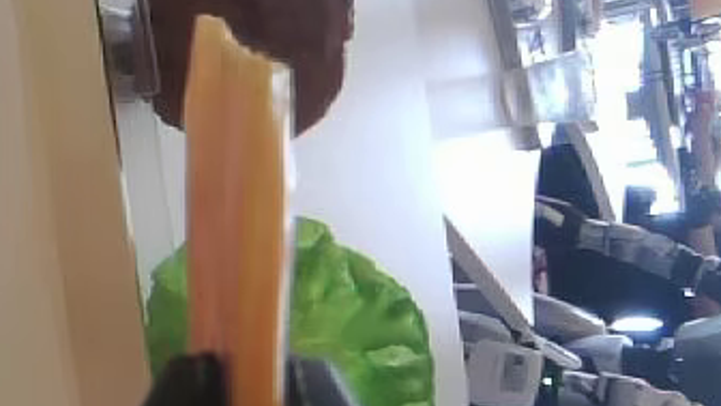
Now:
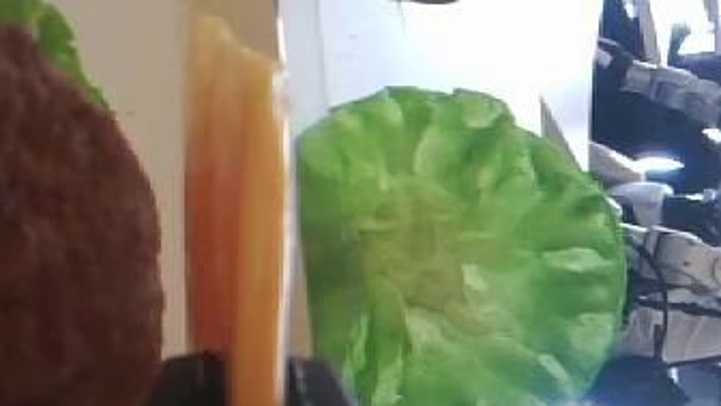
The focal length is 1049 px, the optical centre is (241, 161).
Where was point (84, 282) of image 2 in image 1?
out of view
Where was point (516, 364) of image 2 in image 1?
out of view
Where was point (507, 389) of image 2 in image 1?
out of view
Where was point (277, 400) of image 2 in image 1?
on the gripper
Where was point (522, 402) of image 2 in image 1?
out of view
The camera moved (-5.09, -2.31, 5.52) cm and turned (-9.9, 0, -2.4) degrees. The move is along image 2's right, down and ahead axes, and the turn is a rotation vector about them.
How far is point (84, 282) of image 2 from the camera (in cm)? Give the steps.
In image 1: out of view, so can't triangulate
Depth by eye ~ 17.8 cm
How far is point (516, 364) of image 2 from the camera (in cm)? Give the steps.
In image 1: out of view, so can't triangulate
Depth by eye ~ 33.7 cm
